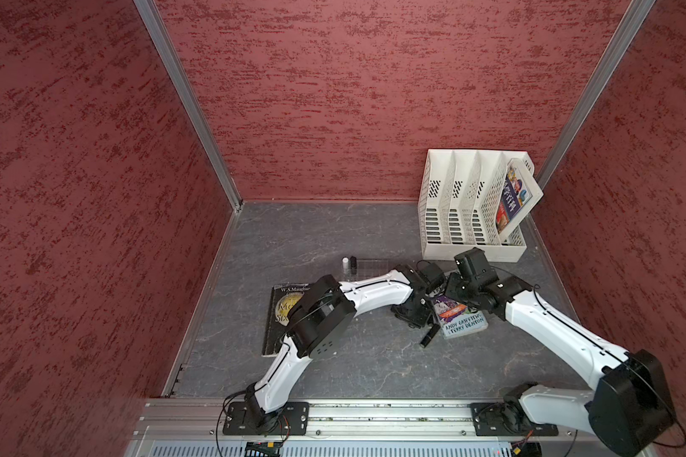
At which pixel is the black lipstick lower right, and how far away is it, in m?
(424, 342), 0.867 m
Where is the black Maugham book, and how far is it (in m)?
(281, 297), 0.948 m
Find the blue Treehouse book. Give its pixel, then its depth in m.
(456, 319), 0.901 m
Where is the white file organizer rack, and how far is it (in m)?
(458, 196), 1.177 m
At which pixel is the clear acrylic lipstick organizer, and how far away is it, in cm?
(365, 270), 101.2 cm
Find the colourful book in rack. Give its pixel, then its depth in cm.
(517, 192), 97.0 cm
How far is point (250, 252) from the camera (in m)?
1.083
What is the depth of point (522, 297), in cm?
57.0
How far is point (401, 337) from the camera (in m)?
0.890
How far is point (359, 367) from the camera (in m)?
0.838
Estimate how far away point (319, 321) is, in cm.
54.9
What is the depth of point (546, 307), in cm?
54.0
